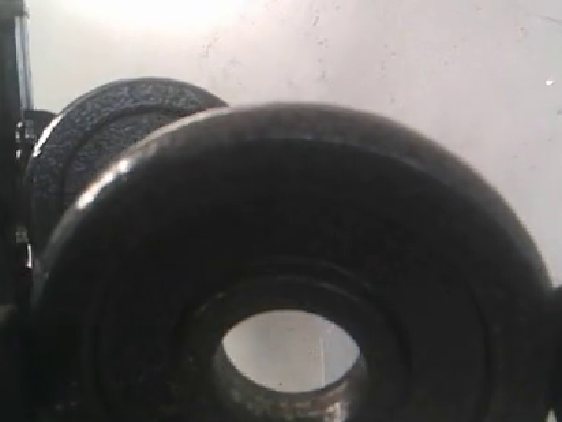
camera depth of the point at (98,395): 105 mm
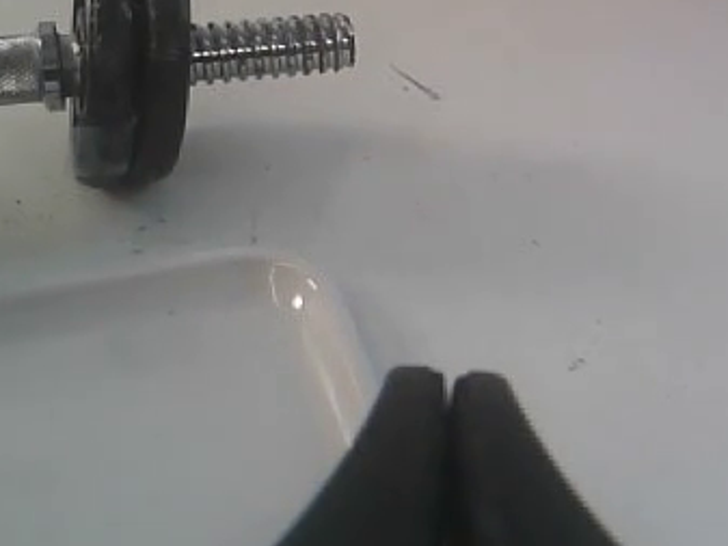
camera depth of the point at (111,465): 315 mm
